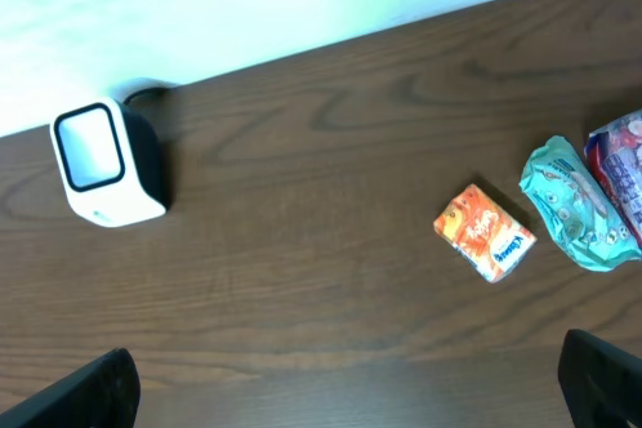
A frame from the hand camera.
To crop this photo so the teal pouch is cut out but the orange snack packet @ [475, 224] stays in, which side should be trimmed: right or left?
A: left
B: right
B
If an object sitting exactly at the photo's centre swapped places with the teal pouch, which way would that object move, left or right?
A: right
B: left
A
